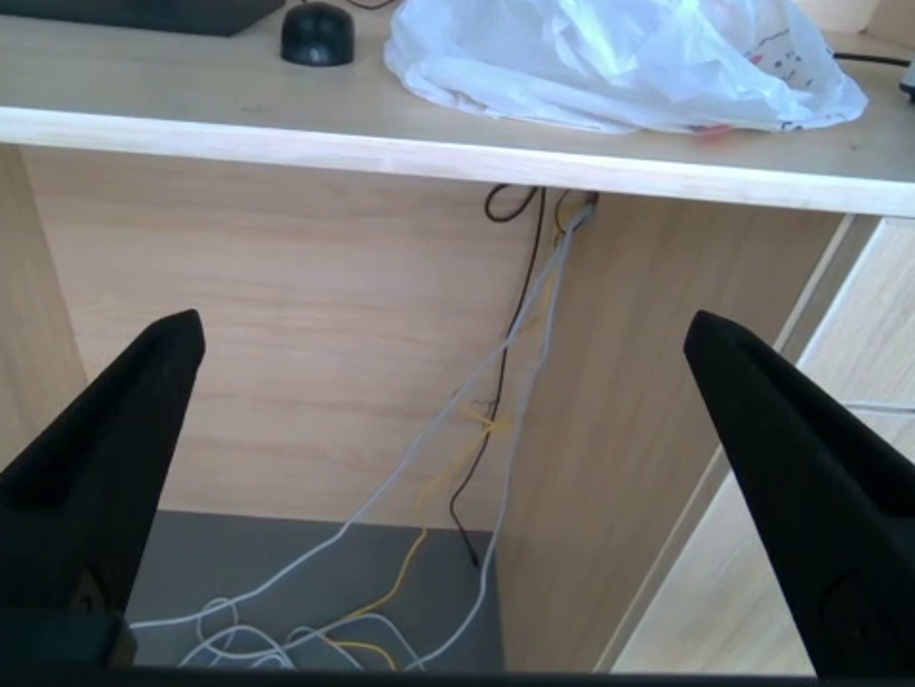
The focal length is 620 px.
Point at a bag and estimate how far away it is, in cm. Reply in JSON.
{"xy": [605, 65], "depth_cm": 28.9}
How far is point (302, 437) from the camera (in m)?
1.075
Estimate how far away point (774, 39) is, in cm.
39.8
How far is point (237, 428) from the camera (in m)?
1.069
